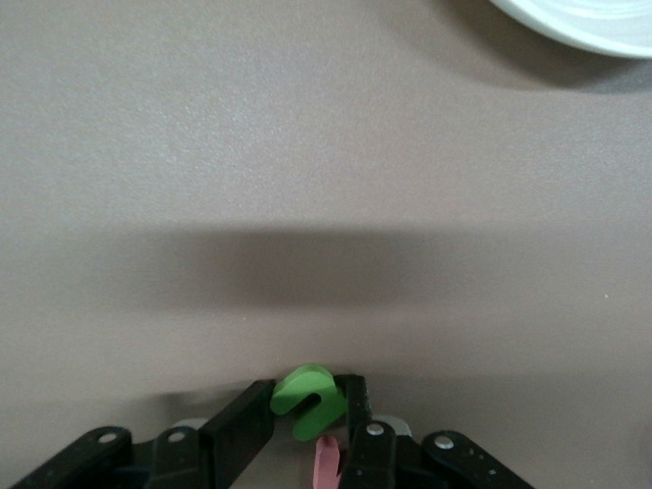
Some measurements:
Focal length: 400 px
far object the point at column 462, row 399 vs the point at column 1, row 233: the point at column 462, row 399
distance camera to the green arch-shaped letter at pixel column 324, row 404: 14.5cm
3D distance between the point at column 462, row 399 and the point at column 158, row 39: 17.7cm
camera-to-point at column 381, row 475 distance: 9.0cm
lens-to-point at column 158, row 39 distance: 13.0cm
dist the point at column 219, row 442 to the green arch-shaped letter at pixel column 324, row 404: 4.4cm
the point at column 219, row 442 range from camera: 11.2cm
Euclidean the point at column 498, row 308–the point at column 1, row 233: 18.4cm
